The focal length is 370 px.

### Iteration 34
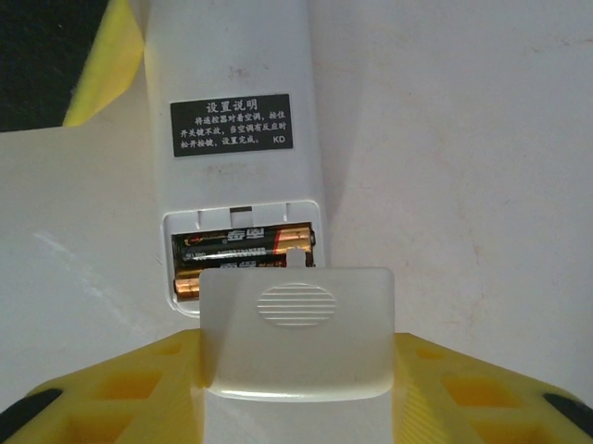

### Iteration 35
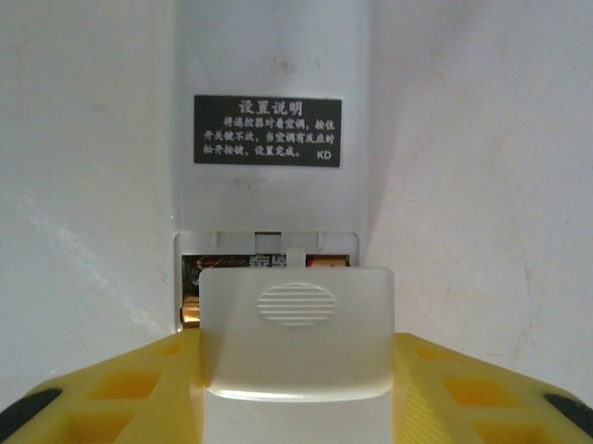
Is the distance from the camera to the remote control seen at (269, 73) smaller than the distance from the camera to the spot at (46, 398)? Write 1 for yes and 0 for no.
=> 0
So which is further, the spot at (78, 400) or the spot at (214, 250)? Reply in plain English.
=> It would be the spot at (214, 250).
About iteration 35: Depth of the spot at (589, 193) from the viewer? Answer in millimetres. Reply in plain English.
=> Depth: 119 mm.
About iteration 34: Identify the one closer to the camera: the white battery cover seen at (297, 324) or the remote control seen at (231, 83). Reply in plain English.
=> The closer one is the white battery cover.
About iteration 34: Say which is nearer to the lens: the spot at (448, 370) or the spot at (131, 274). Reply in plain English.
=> Pretty sure it's the spot at (448, 370).
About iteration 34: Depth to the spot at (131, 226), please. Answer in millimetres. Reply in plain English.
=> The camera is 129 mm from the spot at (131, 226).
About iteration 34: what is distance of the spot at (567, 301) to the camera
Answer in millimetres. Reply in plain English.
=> Approximately 140 mm.
